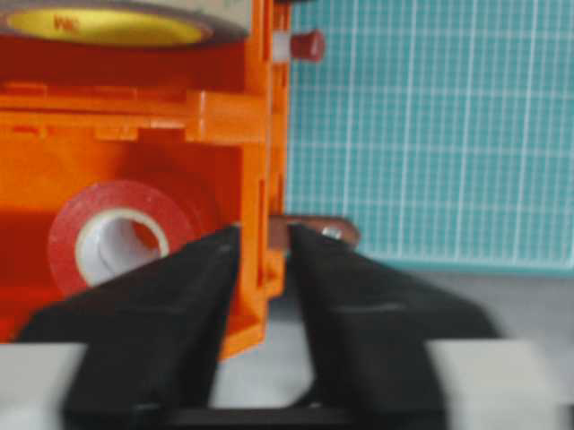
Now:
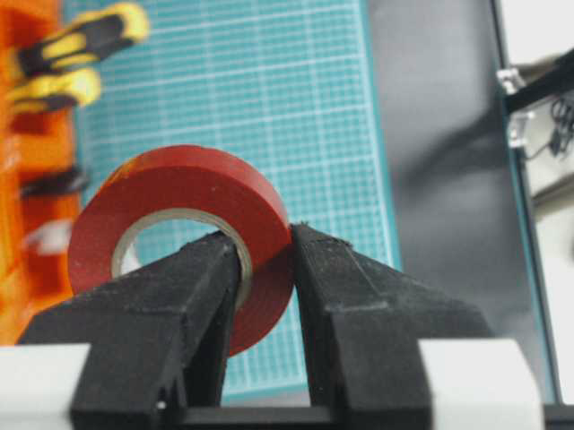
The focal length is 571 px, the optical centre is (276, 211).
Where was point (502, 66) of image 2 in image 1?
out of view
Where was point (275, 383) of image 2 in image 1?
[425, 264]
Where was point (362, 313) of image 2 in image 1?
on the gripper
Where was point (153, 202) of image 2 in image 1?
moved
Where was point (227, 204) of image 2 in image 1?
moved
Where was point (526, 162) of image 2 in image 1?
out of view
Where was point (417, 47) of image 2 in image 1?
out of view
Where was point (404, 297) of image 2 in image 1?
on the gripper
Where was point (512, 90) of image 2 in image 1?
out of view
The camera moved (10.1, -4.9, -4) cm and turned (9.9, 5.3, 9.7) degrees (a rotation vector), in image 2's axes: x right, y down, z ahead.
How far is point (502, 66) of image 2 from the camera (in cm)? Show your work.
In image 1: out of view, so can't triangulate
Estimated depth ≈ 56.4 cm
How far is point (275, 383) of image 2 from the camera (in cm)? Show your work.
In image 1: (425, 264)
Lens distortion: small
Without the rotation = (425, 264) rotated by (-9.9, -5.3, -9.7) degrees = (388, 342)
Parallax in x = 388 - 275 = 113 px
Pixels from centre = 388 - 276 = 112 px
Depth = (focal length * move right - pixels from centre * move ahead) / parallax = (571 * 10.1 - 112 * (-4)) / 113 = (5767.1 - (-448)) / 113 = 6215.1 / 113 = 55.0 cm
